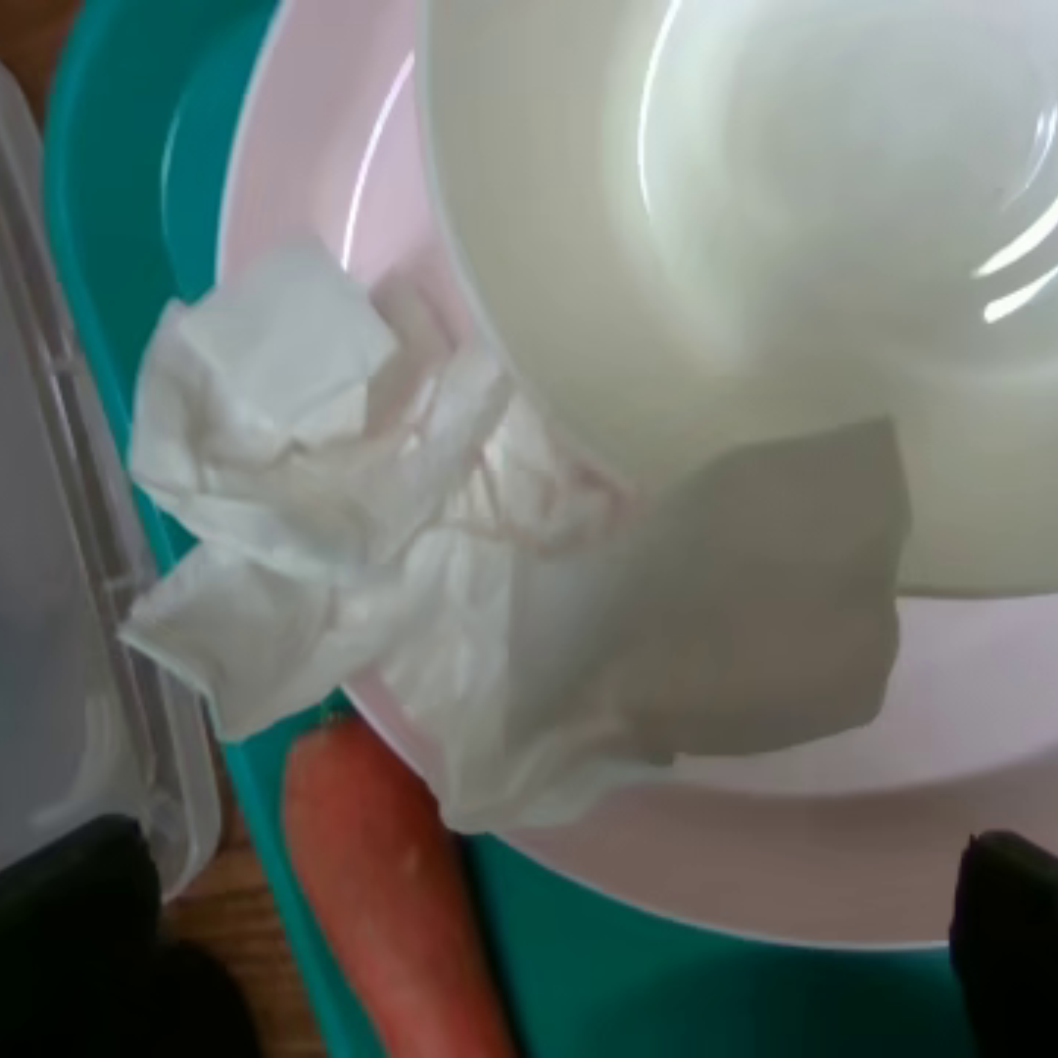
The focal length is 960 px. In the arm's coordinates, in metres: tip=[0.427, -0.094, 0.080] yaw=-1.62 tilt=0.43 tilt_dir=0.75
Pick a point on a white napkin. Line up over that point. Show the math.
White napkin: pixel (598, 630)
Spot straight below the gripper: (603, 790)
Gap right in the picture ≈ 0.000 m
Gap up in the picture ≈ 0.020 m
Picture right, in the arm's axes = (cos(yaw), sin(yaw)) = (cos(-1.62), sin(-1.62)) = (-0.049, -0.999)
Picture up, in the arm's axes = (-sin(yaw), cos(yaw)) = (0.999, -0.049)
Move = gap right × picture right + gap up × picture up = 0.000 × (-0.049, -0.999) + 0.020 × (0.999, -0.049) = (0.020, -0.001) m
Goal = tip + move = (0.427, -0.094) + (0.020, -0.001) = (0.447, -0.095) m
Length of the move = √(0.020² + (-0.001)²) = 0.02002 m
Lined up already (within 0.02 m)? 0.02002 ≥ 0.02, so no
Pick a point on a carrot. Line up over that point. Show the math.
Carrot: pixel (368, 839)
Spot straight below the gripper: (603, 790)
Gap right in the picture ≈ -0.053 m
Gap up in the picture ≈ -0.033 m
Picture right, in the arm's axes = (cos(yaw), sin(yaw)) = (cos(-1.62), sin(-1.62)) = (-0.049, -0.999)
Picture up, in the arm's axes = (-sin(yaw), cos(yaw)) = (0.999, -0.049)
Move = gap right × picture right + gap up × picture up = -0.053 × (-0.049, -0.999) + (-0.033) × (0.999, -0.049) = (-0.030, 0.055) m
Goal = tip + move = (0.427, -0.094) + (-0.030, 0.055) = (0.397, -0.039) m
Length of the move = √((-0.030)² + 0.055²) = 0.063 m
Lined up already (within 0.02 m)? 0.063 ≥ 0.02, so no
